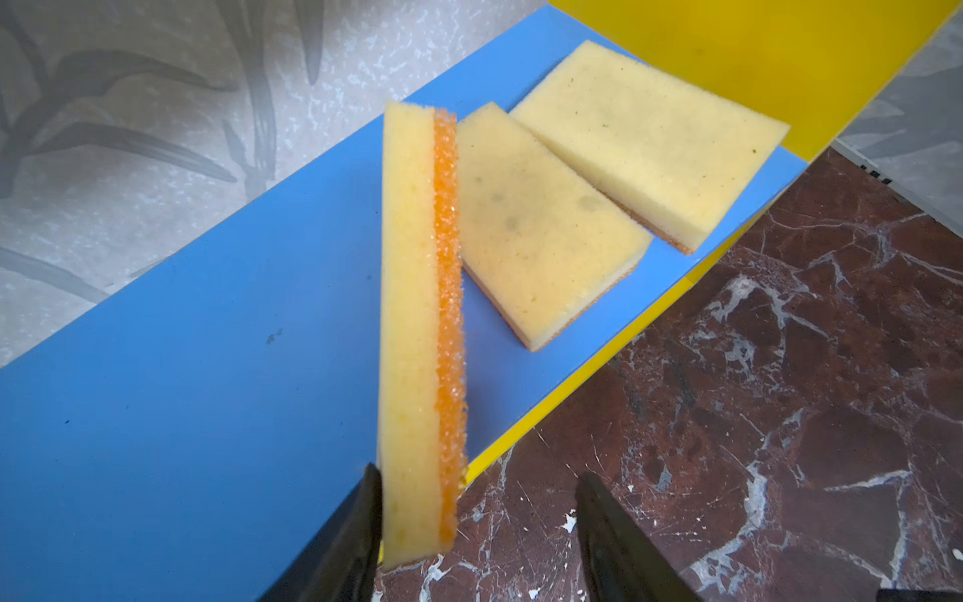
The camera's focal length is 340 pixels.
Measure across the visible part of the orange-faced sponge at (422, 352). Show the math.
Actual span ≈ 13.0 cm
Opposite edges: (422, 107), (422, 557)
Span in the image = 557 - 107 = 450 px
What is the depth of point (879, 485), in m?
0.235
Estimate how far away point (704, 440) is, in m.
0.259
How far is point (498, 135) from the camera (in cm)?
18.7
